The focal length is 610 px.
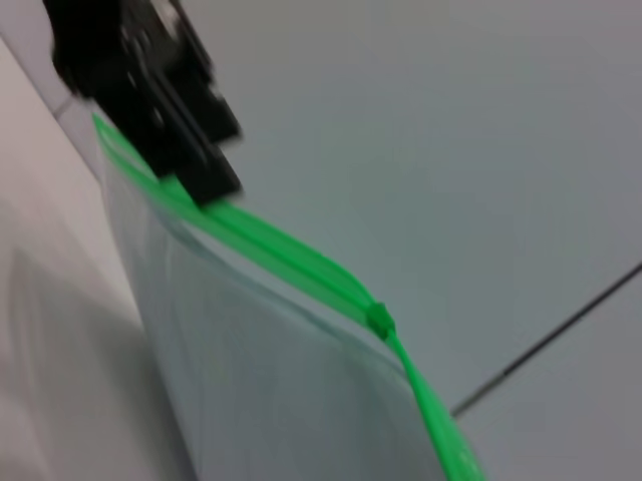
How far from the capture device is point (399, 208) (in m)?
0.440

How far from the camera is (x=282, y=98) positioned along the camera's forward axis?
0.469 meters

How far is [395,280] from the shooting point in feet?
1.440

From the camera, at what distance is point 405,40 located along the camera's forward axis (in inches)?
17.45

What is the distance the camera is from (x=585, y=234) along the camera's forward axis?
0.391 metres

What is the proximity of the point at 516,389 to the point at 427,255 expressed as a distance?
10.7cm

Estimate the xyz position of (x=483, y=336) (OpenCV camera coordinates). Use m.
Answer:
(0.105, 0.064, 0.413)

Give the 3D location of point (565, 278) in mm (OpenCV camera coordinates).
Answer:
(154, 23, 396)

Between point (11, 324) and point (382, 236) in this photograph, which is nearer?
point (11, 324)

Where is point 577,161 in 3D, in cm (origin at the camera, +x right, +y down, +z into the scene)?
(16.2, -5.2, 39.7)

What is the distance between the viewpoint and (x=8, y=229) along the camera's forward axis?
383 mm

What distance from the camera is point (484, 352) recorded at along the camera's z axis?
41.2cm

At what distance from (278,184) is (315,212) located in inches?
1.46

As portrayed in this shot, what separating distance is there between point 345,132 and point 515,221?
0.139 meters

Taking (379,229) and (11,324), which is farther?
(379,229)

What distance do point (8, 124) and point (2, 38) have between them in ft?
0.472

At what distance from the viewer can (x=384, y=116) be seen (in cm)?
44.6

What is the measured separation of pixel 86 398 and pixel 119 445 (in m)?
0.031

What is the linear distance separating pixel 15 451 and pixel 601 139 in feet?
1.216

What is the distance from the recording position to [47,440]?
29.3 cm
